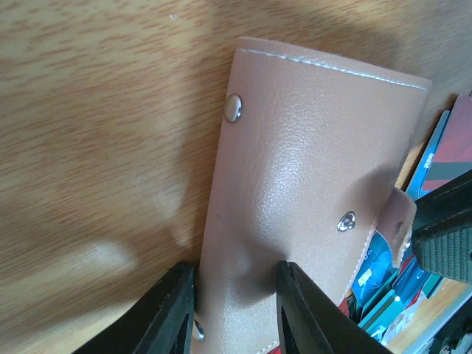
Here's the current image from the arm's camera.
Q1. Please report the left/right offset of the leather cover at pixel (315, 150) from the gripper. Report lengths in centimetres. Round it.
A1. Right by 2cm.

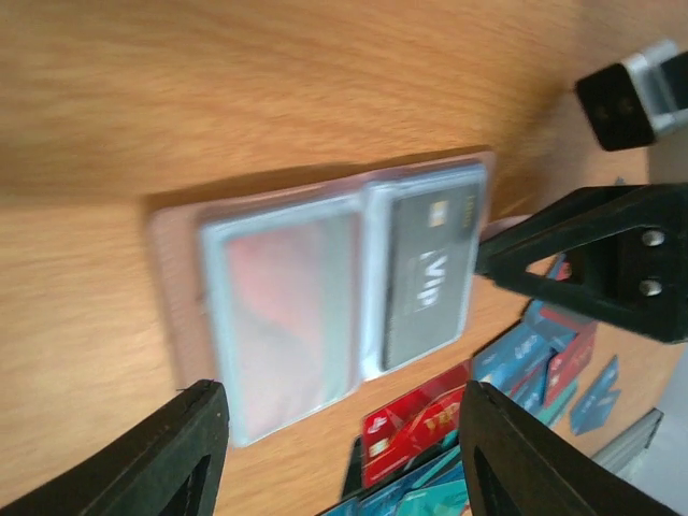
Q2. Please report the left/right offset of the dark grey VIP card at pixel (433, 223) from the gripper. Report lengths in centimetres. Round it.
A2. Right by 4cm.

